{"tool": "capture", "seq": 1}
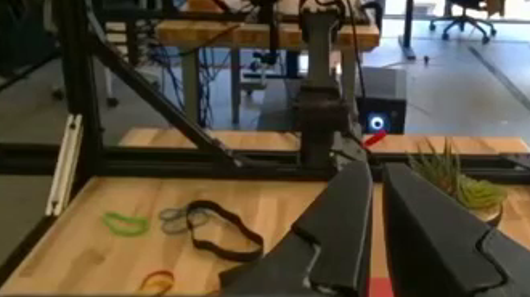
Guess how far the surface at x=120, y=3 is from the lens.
224.8 centimetres

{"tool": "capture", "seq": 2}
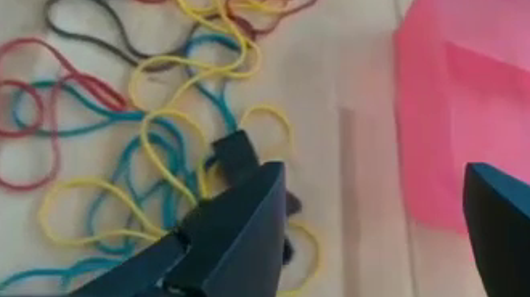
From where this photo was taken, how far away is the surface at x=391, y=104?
36.0 centimetres

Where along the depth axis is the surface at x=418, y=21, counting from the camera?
34.6 centimetres

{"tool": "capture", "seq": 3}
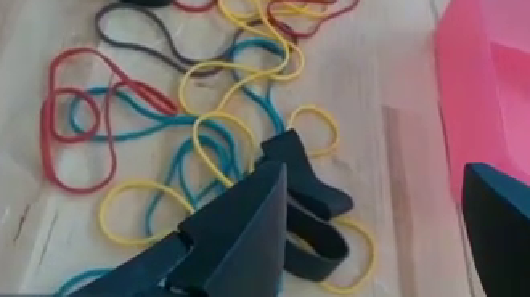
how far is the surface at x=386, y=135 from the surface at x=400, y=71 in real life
6.0 centimetres

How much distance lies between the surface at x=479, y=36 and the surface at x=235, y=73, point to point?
15.2 centimetres

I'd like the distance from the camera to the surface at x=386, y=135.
32.7 centimetres

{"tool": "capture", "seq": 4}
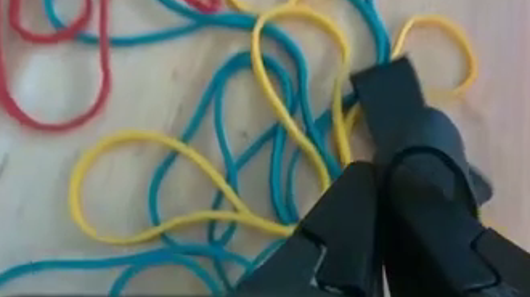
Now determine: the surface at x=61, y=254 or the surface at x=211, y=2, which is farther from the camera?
The surface at x=211, y=2

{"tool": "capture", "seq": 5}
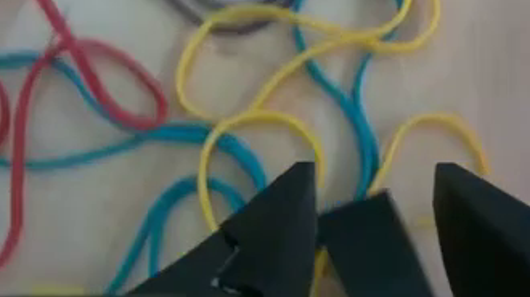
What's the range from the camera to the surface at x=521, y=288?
6.9 centimetres

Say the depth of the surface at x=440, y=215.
10.1 centimetres

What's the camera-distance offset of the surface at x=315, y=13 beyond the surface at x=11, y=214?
2.1 centimetres

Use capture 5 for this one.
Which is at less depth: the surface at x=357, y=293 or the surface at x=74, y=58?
The surface at x=357, y=293

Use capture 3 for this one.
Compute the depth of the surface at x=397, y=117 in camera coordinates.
33.7 centimetres

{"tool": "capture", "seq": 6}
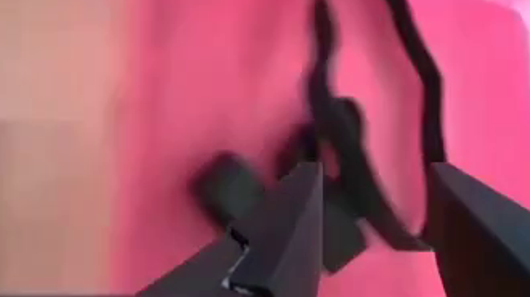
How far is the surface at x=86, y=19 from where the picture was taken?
20.3 centimetres

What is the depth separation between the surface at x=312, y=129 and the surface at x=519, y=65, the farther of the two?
7.8 centimetres

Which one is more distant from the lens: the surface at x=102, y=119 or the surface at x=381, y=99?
The surface at x=381, y=99

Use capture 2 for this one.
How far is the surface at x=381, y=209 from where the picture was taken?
31.8 centimetres

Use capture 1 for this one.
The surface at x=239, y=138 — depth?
97.6 centimetres

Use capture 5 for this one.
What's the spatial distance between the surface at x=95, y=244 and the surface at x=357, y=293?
6.7 centimetres

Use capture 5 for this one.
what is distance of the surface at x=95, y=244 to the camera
14.3 centimetres

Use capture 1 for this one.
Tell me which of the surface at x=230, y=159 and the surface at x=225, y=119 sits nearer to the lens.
The surface at x=230, y=159

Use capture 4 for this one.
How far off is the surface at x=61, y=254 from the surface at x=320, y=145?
7.9 centimetres

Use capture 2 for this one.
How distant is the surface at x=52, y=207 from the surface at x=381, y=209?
17.8 centimetres

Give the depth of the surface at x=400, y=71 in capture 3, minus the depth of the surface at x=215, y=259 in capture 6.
29.2 centimetres

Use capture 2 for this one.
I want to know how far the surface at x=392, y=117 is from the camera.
35.5 centimetres

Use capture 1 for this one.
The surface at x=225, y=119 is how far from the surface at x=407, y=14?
231.5 centimetres

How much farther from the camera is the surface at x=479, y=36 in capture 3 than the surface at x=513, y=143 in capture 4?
12.4 centimetres

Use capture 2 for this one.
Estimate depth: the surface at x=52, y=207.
26.2 centimetres

